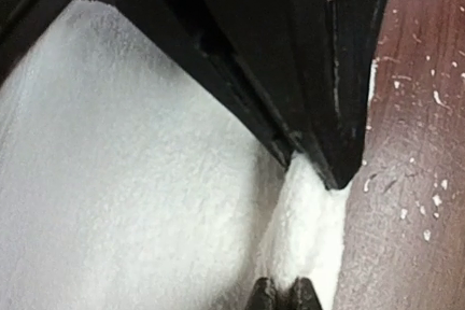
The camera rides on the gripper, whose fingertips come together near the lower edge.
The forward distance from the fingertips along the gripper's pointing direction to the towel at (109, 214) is 1.8 cm.
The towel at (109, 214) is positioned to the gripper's left.
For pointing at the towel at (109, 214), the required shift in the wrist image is up.
